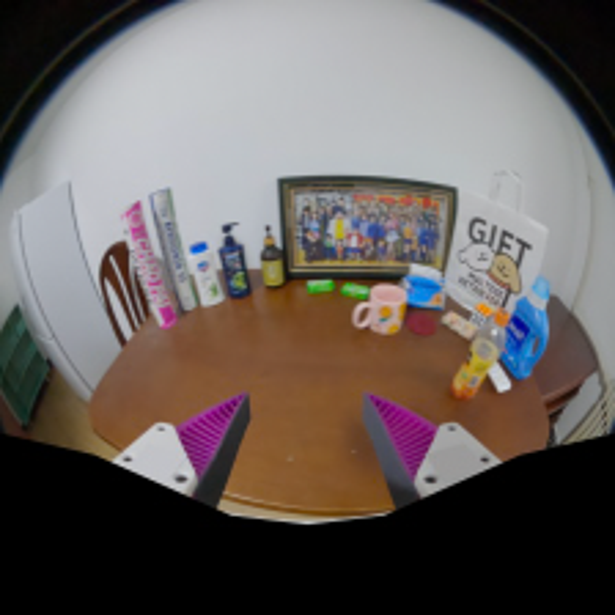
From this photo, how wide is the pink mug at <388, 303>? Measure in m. The pink mug at <388, 303>: about 0.111 m.
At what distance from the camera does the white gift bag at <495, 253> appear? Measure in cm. The camera is 51.1 cm from the white gift bag at <495, 253>.
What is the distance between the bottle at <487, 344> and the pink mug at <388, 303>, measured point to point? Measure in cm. Roughly 26.0 cm in a straight line.
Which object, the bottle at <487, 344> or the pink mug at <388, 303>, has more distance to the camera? The pink mug sits farther back.
